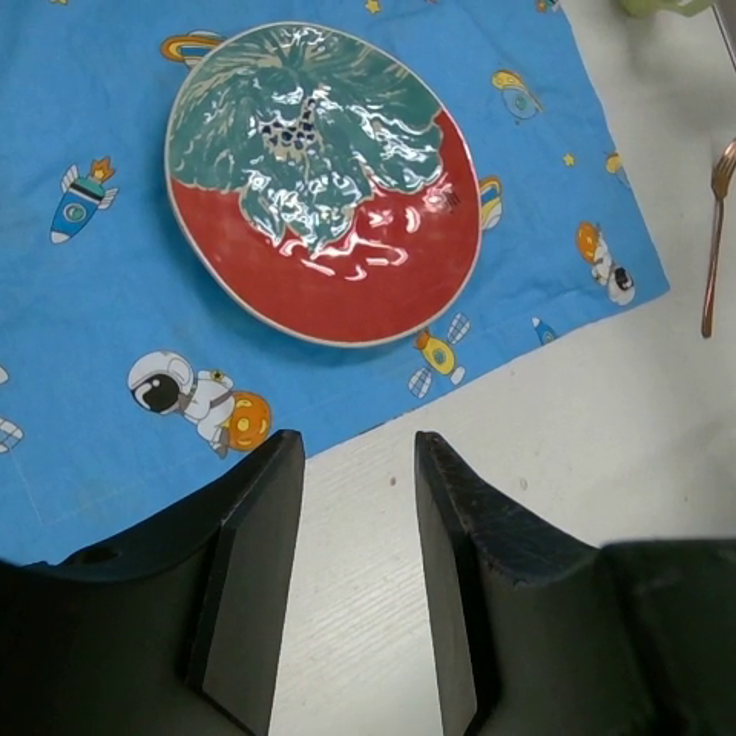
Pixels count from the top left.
Find the true width of the plate.
a) 211 mm
b) 97 mm
a
Can you measure the plate located at 321,177 to the copper spoon located at 727,161?
a) 680 mm
b) 453 mm
b
which is nearer, the copper spoon or the blue cloth
a) the copper spoon
b) the blue cloth
b
What depth does the camera see the plate at?
a) 258 mm
b) 393 mm
c) 170 mm
d) 112 mm
b
